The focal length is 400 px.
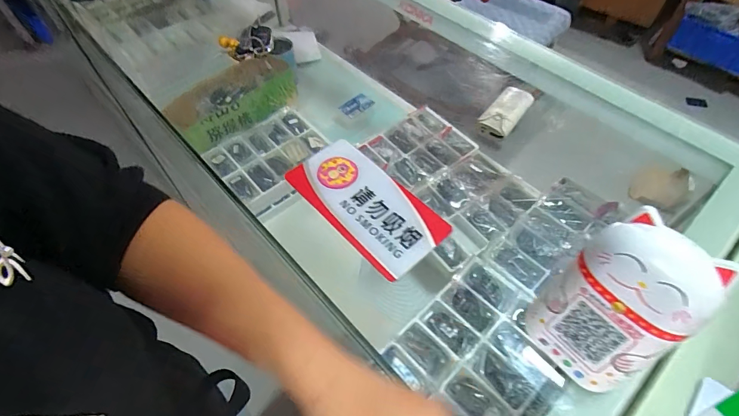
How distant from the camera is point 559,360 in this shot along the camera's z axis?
364mm

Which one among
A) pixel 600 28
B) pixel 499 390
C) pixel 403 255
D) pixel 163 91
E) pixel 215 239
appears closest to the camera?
pixel 215 239

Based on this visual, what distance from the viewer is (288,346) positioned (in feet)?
0.755

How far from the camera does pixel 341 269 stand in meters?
0.803

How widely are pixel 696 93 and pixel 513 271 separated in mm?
1992

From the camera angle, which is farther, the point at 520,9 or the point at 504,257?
the point at 520,9

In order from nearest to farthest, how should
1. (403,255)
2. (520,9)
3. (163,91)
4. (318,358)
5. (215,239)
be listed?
(318,358), (215,239), (403,255), (163,91), (520,9)

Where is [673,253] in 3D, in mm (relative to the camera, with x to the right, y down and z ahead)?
(225, 34, 294)

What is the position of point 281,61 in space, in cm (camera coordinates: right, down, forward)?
(-20.7, -34.2, 93.1)

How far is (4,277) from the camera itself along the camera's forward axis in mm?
187

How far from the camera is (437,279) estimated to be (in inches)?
27.96

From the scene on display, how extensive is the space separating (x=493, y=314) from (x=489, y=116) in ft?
0.902

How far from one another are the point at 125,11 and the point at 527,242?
104.1 centimetres

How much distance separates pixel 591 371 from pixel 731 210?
1.005ft

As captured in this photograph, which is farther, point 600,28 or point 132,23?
point 600,28

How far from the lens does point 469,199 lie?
765 mm

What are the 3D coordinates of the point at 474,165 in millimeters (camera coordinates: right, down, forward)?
(216, -88, 815)

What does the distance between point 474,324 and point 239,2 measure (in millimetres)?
1244

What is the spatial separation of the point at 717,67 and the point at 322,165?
2.204 metres

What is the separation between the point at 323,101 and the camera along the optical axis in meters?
0.995

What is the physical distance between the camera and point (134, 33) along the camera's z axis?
2.982ft

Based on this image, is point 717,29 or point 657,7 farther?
point 657,7

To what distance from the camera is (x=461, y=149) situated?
2.866 feet
